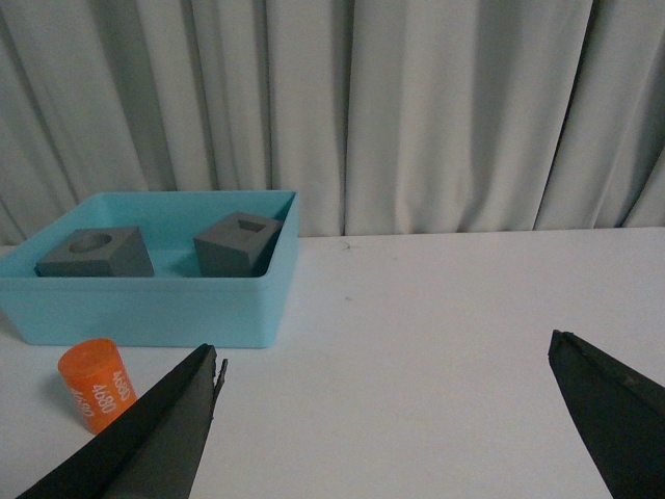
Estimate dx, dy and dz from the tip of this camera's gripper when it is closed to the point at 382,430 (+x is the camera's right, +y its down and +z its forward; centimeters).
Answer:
(3.8, 14.2, 28.4)

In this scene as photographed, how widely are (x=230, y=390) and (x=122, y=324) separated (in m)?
0.15

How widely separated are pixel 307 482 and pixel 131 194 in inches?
19.45

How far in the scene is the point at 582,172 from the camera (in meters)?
0.63

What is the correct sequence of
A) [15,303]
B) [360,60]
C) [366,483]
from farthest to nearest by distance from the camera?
[360,60] → [15,303] → [366,483]

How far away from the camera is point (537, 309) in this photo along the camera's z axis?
1.740 ft

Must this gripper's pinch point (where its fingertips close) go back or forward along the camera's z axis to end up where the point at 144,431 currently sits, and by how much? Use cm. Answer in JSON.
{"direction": "back", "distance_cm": 3.0}

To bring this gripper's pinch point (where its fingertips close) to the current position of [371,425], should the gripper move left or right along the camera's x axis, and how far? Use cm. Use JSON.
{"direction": "right", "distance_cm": 2.8}

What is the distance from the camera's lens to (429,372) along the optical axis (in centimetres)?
44.4

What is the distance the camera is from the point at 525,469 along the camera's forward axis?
348 mm

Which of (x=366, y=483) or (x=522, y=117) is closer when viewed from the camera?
(x=366, y=483)

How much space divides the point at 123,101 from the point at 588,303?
27.60 inches

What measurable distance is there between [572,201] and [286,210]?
0.46 metres

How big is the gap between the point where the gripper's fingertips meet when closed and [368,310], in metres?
0.44

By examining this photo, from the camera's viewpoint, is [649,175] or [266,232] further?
[649,175]

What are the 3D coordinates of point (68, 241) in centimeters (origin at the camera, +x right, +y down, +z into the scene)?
(-34.7, -1.7, 53.7)

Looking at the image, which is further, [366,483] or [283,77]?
[283,77]

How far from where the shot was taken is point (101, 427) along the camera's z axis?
1.234ft

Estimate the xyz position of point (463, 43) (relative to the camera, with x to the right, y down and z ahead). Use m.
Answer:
(0.175, -0.282, 0.549)

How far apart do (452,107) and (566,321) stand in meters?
0.33

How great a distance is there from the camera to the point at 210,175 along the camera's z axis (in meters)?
0.65

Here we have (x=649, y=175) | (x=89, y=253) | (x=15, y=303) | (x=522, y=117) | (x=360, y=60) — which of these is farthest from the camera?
(x=649, y=175)

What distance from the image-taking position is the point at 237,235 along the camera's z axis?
538 millimetres

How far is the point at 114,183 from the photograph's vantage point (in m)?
0.64

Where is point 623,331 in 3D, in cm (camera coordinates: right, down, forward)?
(34.9, 9.2, 49.2)

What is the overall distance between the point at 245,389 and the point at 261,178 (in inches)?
13.26

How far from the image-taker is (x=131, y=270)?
0.54 m
